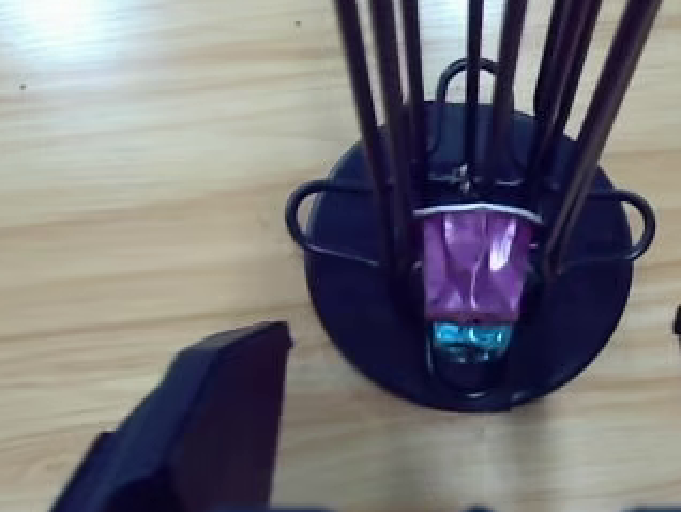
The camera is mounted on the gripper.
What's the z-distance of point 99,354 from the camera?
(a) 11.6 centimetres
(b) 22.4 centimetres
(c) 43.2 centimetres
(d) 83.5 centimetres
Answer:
b
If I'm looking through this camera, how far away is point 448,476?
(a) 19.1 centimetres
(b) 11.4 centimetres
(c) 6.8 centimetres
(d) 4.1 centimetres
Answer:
a
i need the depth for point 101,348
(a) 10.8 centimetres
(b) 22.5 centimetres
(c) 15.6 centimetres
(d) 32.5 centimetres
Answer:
b
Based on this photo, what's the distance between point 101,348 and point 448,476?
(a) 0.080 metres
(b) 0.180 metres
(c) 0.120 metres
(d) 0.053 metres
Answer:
c
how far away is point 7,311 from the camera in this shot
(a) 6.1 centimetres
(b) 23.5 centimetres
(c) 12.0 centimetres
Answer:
b
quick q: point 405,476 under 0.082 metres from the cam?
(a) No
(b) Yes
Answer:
a
